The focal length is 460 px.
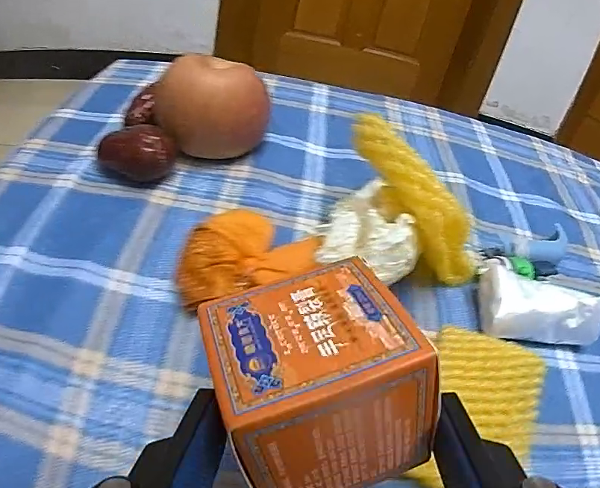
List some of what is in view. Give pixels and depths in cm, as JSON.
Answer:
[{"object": "crumpled white tissue", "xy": [377, 237], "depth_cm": 19.2}, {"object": "orange cardboard box", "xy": [325, 371], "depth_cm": 9.0}, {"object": "white plastic packet", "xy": [541, 308], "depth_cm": 20.6}, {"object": "orange wrapper", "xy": [231, 256], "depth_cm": 20.4}, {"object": "large apple", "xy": [213, 107], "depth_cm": 25.6}, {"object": "blue plaid table", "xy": [4, 312], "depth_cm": 18.2}]

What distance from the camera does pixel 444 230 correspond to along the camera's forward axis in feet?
0.64

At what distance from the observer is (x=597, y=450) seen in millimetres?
173

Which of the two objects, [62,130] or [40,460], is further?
[62,130]

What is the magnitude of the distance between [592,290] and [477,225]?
0.300ft

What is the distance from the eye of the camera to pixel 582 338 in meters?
0.21

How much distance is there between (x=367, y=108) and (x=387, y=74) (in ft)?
4.80

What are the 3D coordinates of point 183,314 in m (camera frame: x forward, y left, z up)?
(0.200, 0.053, -0.031)

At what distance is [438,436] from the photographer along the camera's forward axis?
3.95 inches

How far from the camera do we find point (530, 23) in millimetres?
1295

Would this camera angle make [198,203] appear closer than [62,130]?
Yes

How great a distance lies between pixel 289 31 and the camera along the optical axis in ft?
5.35

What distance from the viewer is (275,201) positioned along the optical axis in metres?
0.27

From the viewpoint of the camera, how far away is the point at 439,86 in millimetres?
1714

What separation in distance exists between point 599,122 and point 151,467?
2.22m

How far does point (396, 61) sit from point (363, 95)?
142.4cm

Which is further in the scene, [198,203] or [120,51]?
[120,51]

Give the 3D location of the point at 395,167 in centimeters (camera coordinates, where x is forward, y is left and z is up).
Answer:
(20.2, -4.3, 3.5)
